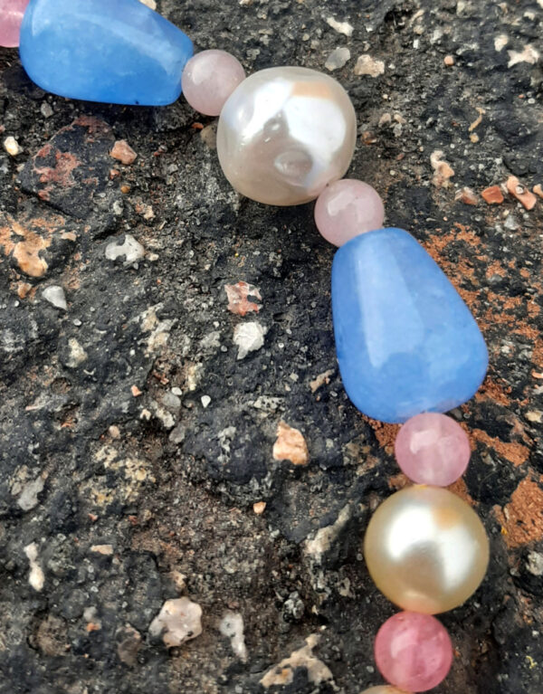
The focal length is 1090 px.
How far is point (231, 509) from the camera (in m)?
0.099
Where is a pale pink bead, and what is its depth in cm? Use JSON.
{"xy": [433, 449], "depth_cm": 9.6}
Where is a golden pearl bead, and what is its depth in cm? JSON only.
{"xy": [426, 549], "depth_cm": 9.3}
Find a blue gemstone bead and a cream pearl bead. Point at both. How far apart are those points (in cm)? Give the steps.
Blue gemstone bead: pixel (401, 328), depth ~ 9.7 cm
Cream pearl bead: pixel (286, 136), depth ~ 10.1 cm
Gap in the image plane ~ 2.1 cm
Depth gap = 10.1 - 9.7 = 0.4 cm
Total distance = sqrt(gap in the image plane**2 + depth gap**2) = sqrt(2.1**2 + 0.4**2) = 2.1 cm
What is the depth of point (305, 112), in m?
0.101
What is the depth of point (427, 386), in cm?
9.7
